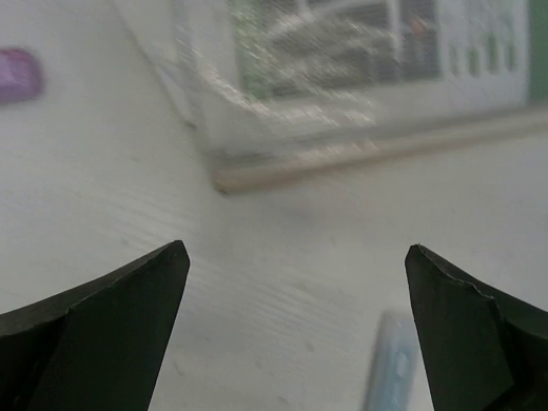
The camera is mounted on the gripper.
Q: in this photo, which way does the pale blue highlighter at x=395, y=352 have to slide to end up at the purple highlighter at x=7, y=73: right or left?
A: left
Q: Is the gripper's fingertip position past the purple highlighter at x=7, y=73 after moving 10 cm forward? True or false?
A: true
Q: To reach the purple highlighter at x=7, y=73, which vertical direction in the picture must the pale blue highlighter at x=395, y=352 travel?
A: up
